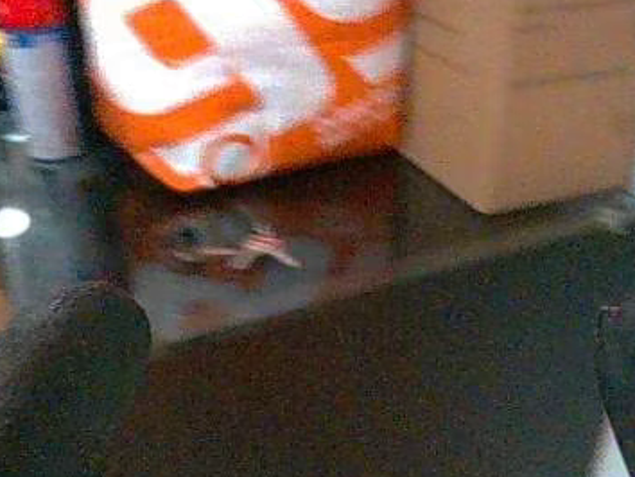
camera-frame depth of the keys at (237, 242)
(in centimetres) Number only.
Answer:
61.2
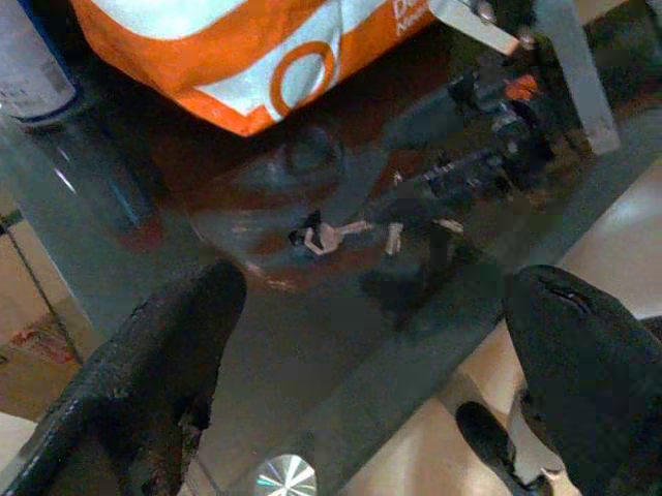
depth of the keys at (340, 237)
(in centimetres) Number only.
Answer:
23.9
